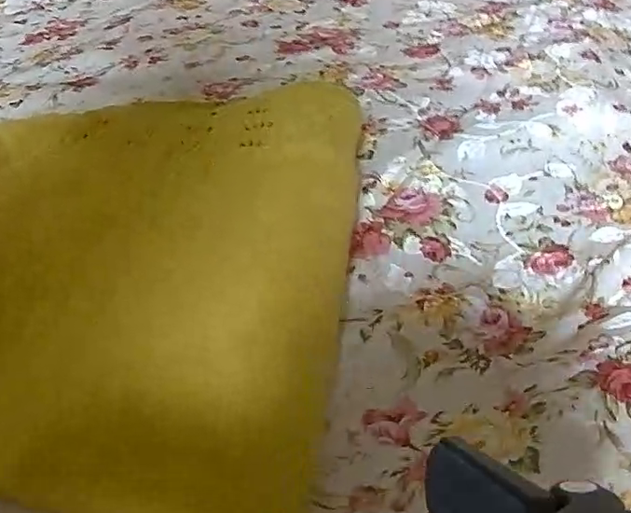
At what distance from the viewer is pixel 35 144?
34.7 centimetres

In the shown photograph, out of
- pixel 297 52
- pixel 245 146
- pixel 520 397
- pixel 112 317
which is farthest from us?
pixel 297 52

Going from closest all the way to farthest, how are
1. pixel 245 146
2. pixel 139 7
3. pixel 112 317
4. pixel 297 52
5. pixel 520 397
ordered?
pixel 520 397, pixel 112 317, pixel 245 146, pixel 297 52, pixel 139 7

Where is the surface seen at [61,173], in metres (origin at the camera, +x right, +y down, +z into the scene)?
(-0.123, -0.041, 0.321)

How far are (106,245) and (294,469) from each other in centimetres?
12.6

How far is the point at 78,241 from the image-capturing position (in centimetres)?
28.1

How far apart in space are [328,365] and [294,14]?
0.359 metres

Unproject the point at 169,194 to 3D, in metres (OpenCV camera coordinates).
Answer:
(-0.064, -0.028, 0.300)

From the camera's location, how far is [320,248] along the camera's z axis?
0.276 meters

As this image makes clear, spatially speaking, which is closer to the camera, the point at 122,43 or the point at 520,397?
the point at 520,397

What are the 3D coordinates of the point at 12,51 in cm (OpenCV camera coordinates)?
(-26.0, -18.3, 54.8)

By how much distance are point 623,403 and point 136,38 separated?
1.447 feet

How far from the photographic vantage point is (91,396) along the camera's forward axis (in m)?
0.232

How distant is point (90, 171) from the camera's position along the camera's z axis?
32.1 cm

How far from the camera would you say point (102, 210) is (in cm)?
29.6

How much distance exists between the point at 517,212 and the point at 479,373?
10.7 centimetres

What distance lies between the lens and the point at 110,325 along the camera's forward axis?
0.825 feet

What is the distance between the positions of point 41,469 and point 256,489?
75 millimetres

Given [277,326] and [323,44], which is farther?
[323,44]

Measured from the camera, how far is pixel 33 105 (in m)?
0.444

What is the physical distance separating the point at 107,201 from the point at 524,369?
0.626 ft

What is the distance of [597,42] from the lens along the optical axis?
449mm

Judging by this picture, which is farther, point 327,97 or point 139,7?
point 139,7
